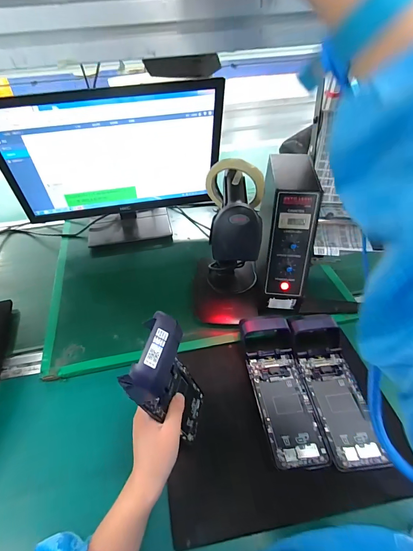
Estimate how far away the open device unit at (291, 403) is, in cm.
45.0
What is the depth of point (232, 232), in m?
0.449
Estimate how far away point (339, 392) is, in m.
0.426
